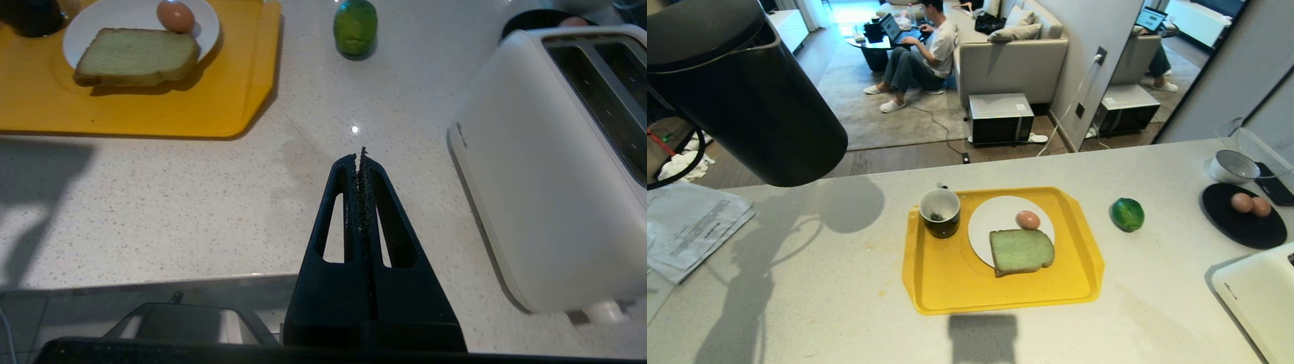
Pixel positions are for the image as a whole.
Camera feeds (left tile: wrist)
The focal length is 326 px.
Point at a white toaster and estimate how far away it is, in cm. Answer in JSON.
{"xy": [550, 166], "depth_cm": 25.2}
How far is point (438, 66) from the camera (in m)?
0.488
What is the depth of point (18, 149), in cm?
38.4
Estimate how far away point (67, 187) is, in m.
0.364
